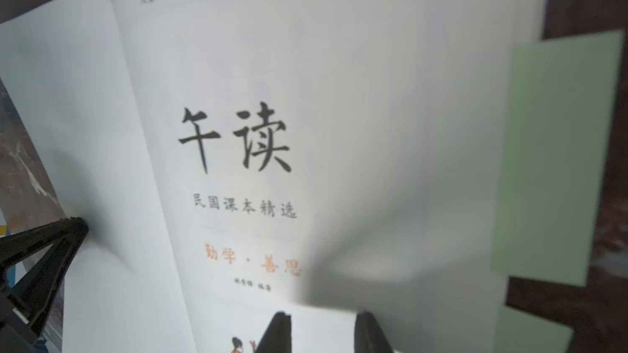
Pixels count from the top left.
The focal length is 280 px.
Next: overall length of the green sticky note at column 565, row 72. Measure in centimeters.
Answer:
5.2 cm end to end.
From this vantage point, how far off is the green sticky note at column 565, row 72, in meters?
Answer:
Depth: 0.058 m.
